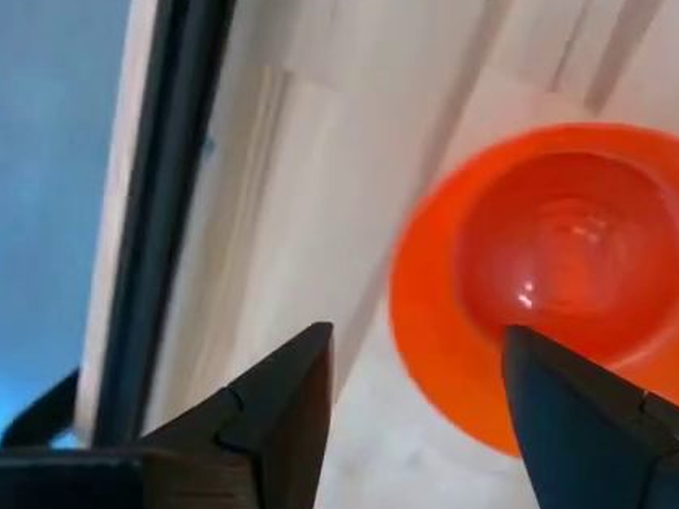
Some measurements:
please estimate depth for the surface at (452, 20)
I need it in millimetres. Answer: About 177 millimetres
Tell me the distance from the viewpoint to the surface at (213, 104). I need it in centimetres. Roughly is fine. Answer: About 22 centimetres
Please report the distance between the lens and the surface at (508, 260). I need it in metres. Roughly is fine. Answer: About 0.20 metres
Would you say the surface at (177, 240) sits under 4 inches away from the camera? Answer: No
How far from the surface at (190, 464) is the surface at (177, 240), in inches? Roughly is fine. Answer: About 8 inches
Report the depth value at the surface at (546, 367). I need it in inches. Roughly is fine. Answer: About 3 inches
